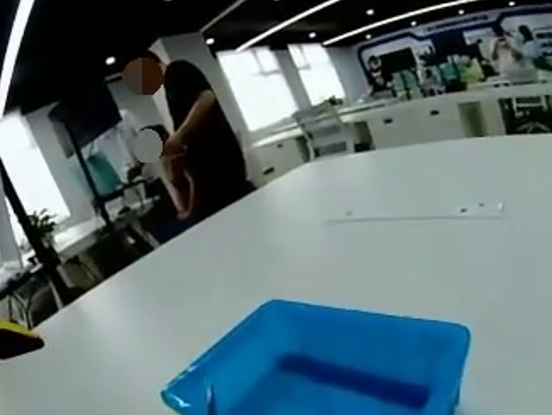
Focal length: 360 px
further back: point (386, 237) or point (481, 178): Point (481, 178)
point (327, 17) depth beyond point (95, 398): 503.9 cm
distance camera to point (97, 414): 26.8 cm
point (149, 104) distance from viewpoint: 468.3 cm
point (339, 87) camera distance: 642.4 cm
